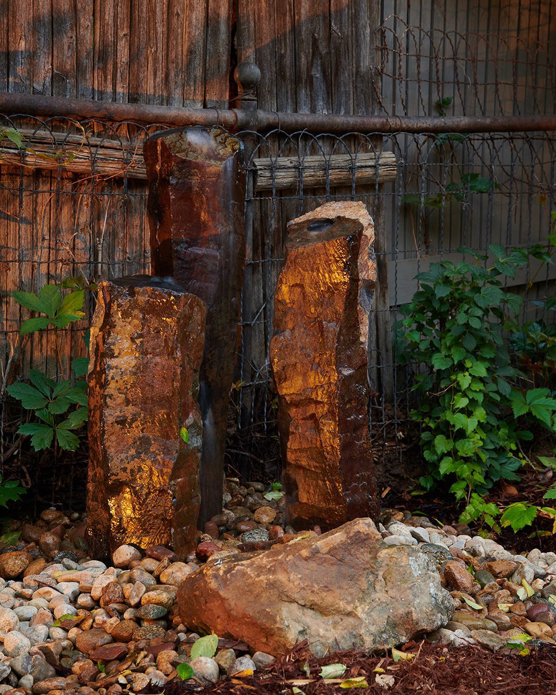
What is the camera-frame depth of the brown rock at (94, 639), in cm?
254.7
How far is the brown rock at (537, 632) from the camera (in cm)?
274.0
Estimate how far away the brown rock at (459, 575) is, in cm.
304.1
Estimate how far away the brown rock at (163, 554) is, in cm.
306.2
